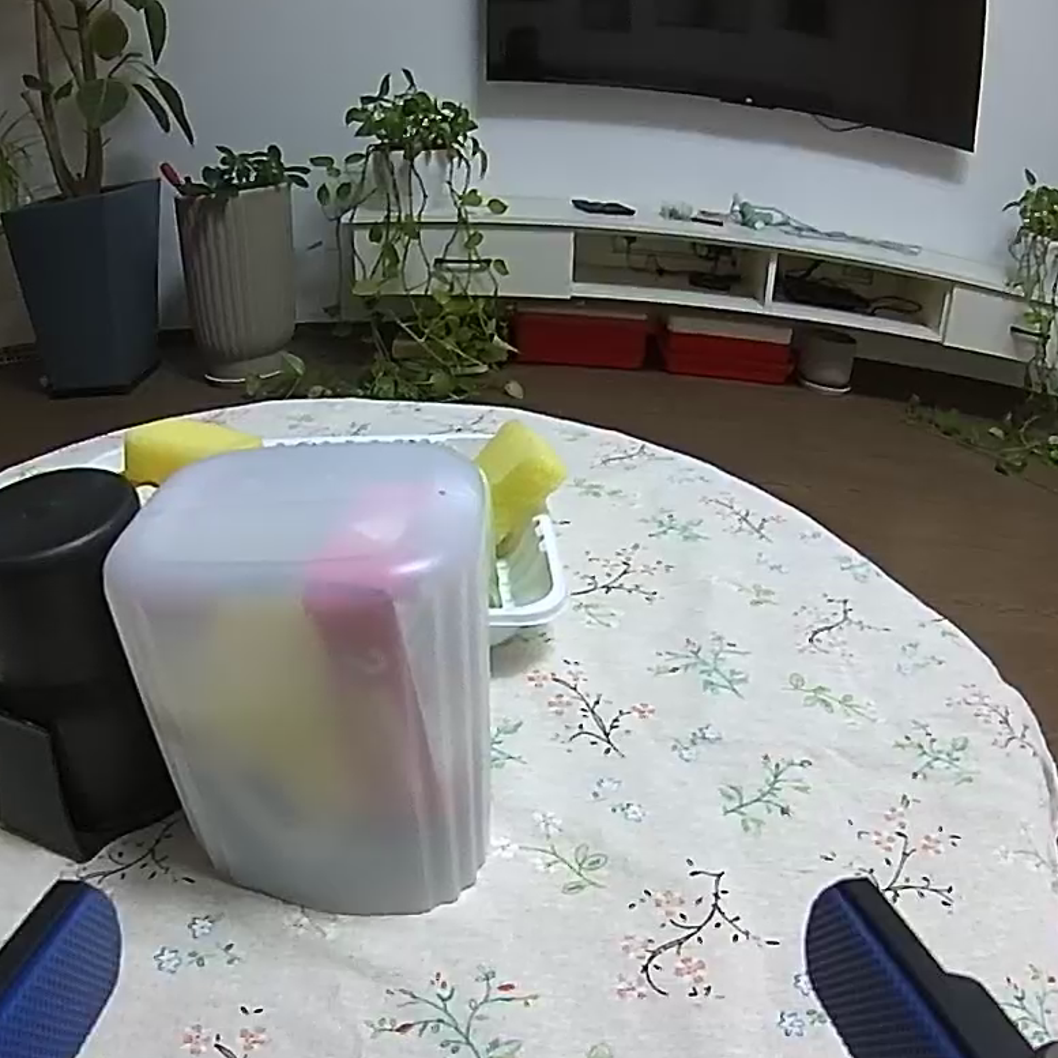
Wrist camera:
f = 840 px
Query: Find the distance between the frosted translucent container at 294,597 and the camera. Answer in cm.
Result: 20.2
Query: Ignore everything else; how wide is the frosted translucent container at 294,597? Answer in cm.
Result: 10.0
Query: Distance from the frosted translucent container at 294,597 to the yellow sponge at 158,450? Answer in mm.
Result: 257
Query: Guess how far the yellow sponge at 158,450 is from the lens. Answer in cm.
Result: 41.2
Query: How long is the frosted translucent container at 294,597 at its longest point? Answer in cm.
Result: 14.6
